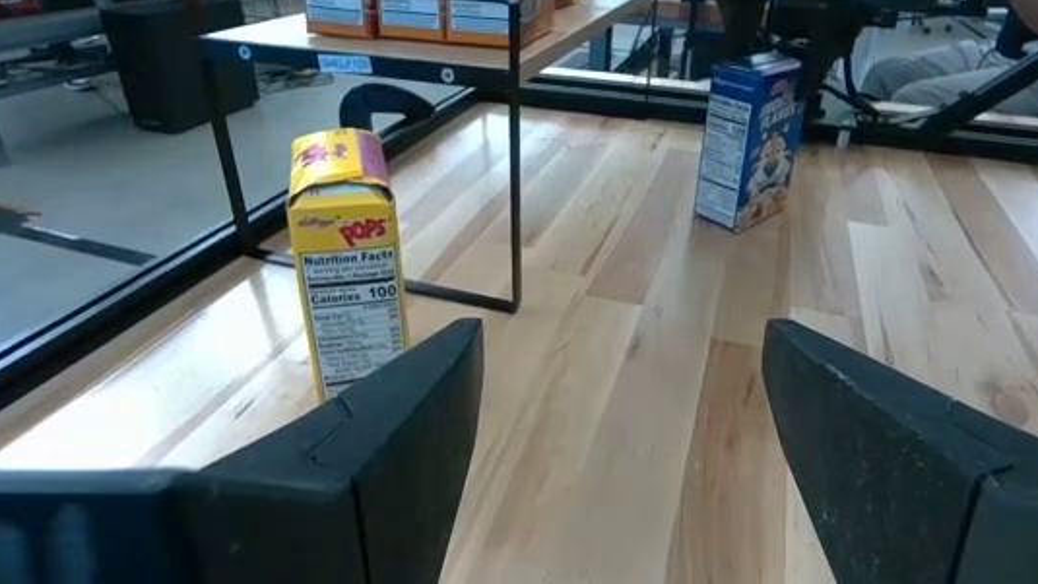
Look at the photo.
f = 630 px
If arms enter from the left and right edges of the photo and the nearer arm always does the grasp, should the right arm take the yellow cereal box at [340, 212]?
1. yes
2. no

2

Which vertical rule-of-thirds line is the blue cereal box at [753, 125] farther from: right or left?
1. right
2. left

2

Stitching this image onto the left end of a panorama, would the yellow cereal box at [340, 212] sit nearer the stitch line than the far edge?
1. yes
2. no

2

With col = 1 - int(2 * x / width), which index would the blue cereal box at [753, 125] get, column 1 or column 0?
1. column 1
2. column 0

2

